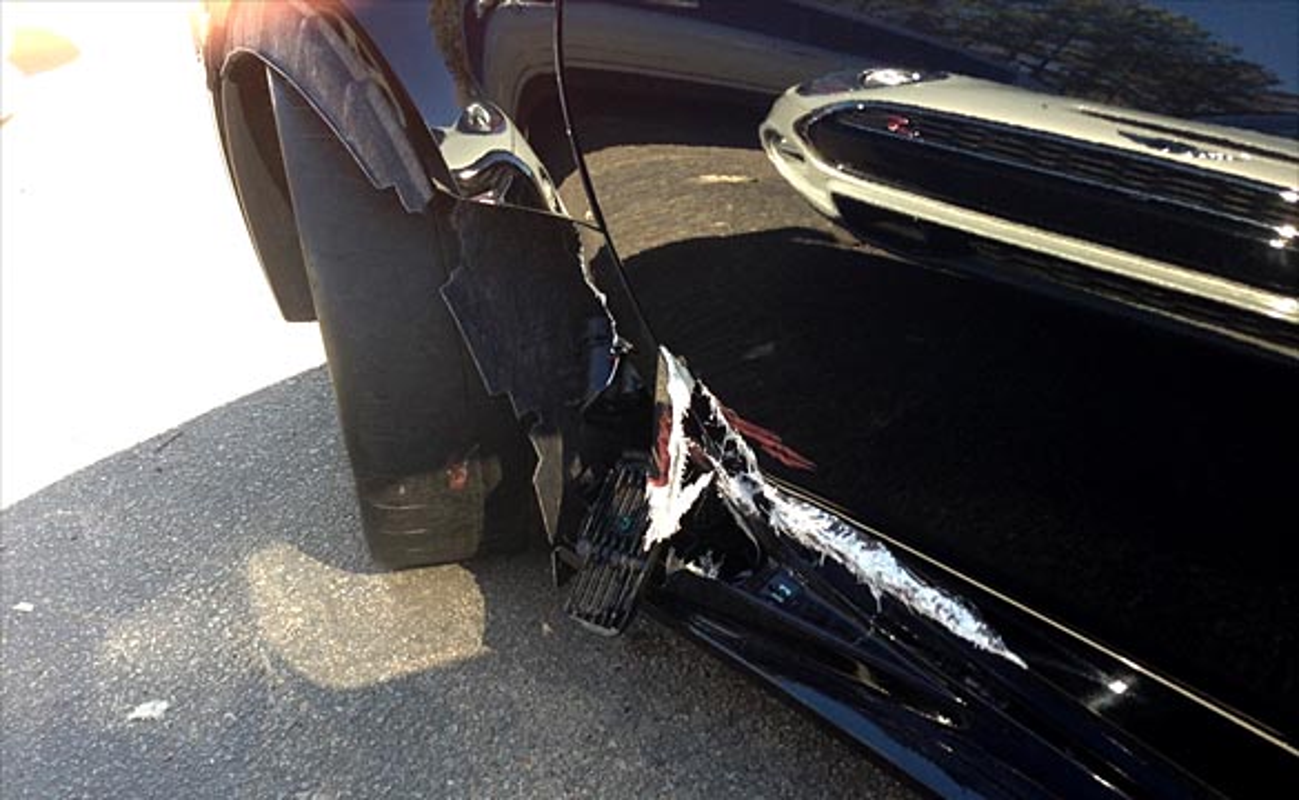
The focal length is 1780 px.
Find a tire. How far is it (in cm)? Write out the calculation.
Position in the image: (403, 363)
Endpoints: (278, 78), (474, 554)
Size in pixels = √((474 - 278)² + (554 - 78)²) = 515 px
Actual size ≈ 52.0 cm
Distance = focal length · actual size / size in pixels = 1780 · 52.0 / 515 = 179.7 cm
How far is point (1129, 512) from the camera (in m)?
1.35
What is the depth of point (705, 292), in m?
1.56
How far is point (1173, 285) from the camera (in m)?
1.26
